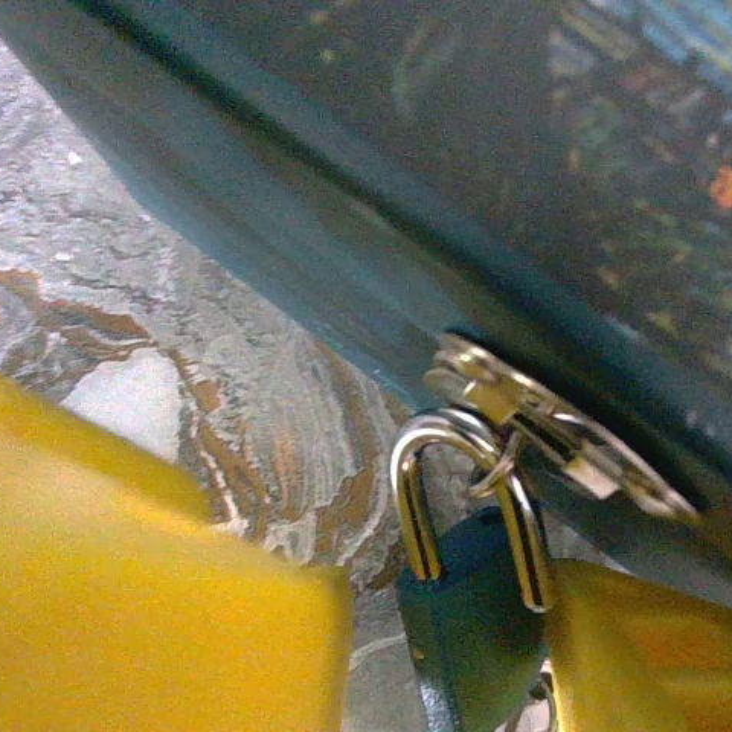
* **distance camera to the blue padlock at (462, 609):** 3.2 in.
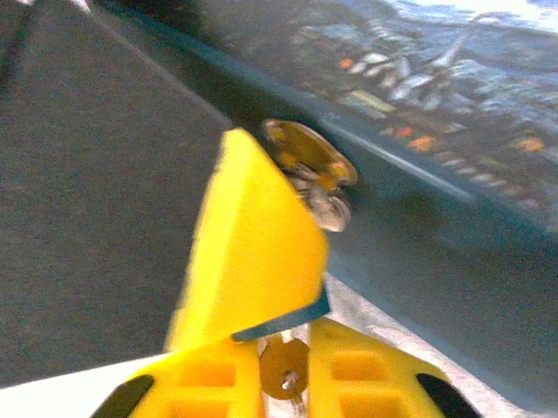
* **distance camera to the key:** 3.0 in.
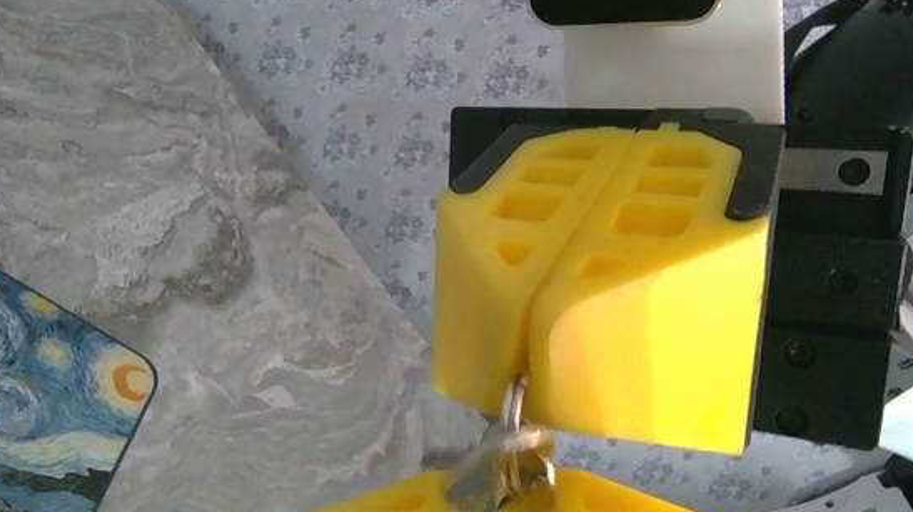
* **distance camera to the coaster at (15, 444):** 10.5 in.
